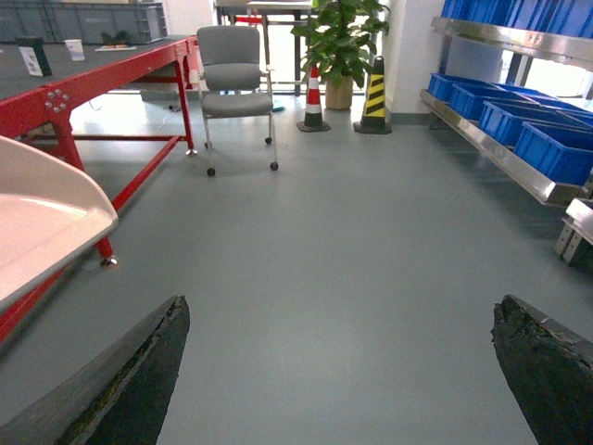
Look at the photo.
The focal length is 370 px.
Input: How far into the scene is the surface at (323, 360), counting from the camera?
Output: Approximately 1330mm.
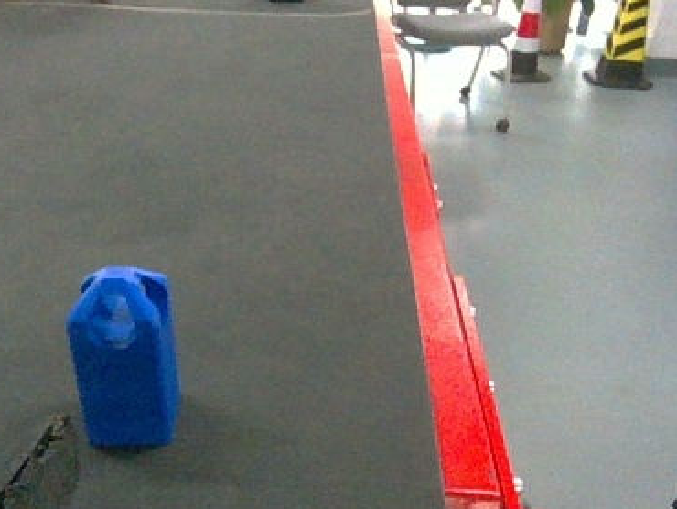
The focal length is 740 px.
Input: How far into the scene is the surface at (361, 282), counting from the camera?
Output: Approximately 557mm.
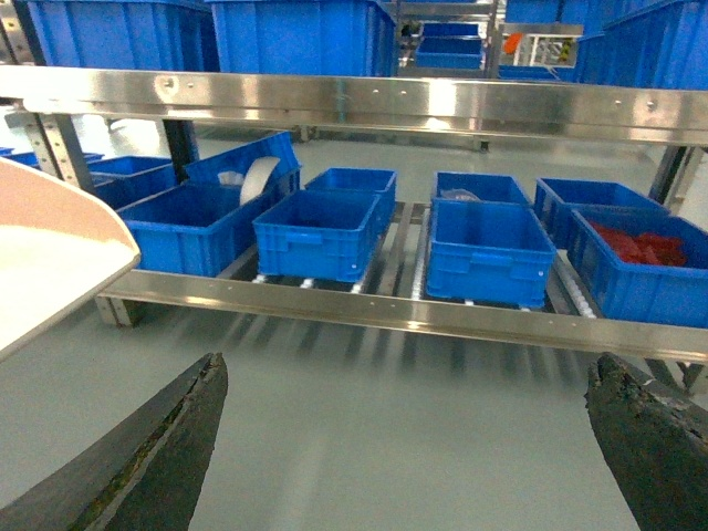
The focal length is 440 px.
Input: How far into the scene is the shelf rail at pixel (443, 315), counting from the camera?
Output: Approximately 1181mm.
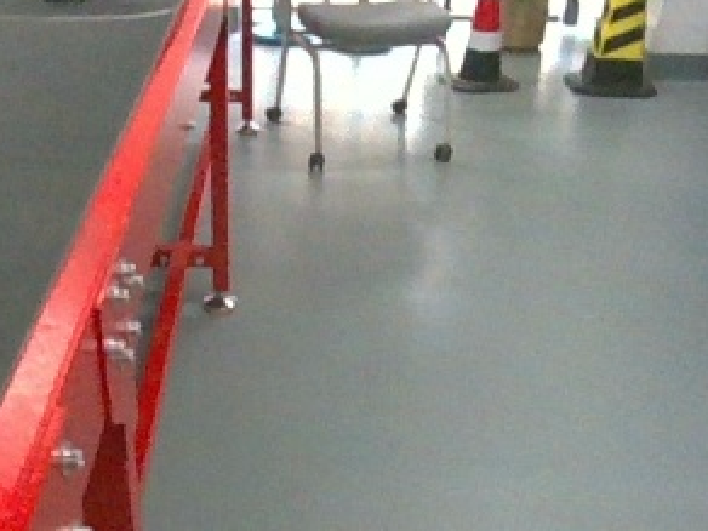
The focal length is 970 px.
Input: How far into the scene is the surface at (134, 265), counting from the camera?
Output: Approximately 777mm.
